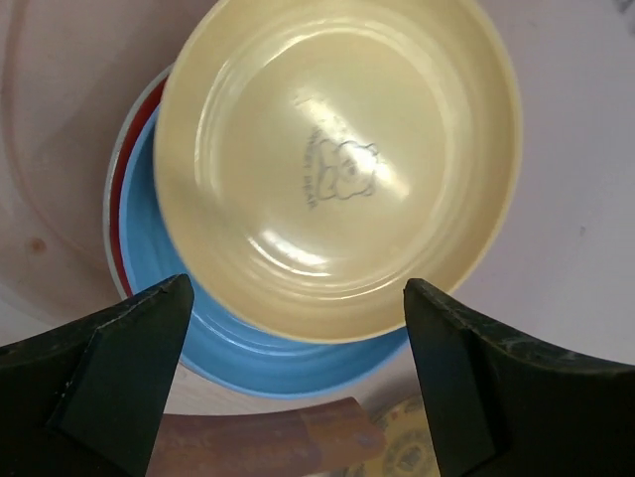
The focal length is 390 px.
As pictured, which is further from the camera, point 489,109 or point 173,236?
point 489,109

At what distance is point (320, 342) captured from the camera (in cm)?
21.0

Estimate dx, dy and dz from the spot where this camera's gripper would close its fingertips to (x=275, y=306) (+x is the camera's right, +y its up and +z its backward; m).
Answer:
(-0.013, -0.018, -0.062)

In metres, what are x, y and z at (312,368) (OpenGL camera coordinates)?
(0.001, -0.075, -0.232)

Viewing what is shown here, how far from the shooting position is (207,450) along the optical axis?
0.194 metres

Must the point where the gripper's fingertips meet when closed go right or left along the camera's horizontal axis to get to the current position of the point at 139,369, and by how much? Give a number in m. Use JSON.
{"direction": "left", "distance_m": 0.042}

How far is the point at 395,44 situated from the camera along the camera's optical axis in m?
0.206

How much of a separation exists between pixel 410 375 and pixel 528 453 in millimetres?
273

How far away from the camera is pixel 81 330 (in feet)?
0.301

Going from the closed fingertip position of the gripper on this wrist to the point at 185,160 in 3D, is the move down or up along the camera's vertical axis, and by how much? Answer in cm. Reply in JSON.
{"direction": "up", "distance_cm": 5.5}

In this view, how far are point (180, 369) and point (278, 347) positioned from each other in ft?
0.247

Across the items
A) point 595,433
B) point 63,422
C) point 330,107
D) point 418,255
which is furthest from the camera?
point 418,255

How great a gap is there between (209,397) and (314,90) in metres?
0.209

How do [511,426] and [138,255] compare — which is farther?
[138,255]

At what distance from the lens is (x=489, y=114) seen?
0.220 metres

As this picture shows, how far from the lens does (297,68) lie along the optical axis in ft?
0.640

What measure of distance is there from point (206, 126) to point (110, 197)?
0.187 feet

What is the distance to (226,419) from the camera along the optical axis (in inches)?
8.52

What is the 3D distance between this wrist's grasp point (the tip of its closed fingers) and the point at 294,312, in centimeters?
6.9

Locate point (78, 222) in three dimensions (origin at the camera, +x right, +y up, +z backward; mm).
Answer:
(-133, 12, -222)

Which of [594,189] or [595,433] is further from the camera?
[594,189]

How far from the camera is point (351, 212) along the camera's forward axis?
223 millimetres

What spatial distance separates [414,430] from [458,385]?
0.904 ft

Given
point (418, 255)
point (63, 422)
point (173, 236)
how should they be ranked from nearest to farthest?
point (63, 422) → point (173, 236) → point (418, 255)

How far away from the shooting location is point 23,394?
65 millimetres

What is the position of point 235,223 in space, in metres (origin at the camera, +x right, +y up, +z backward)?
(-0.038, 0.010, -0.201)
